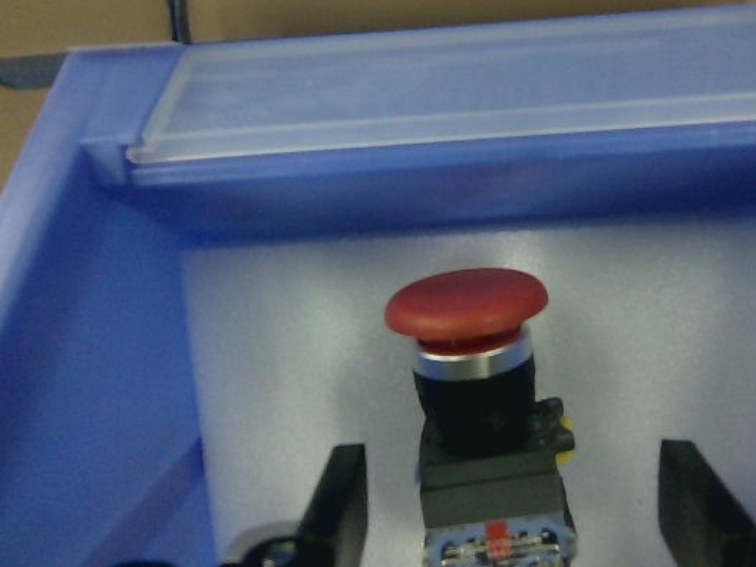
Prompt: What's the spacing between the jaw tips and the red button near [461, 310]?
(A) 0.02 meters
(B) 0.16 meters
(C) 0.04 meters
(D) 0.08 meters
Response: (C)

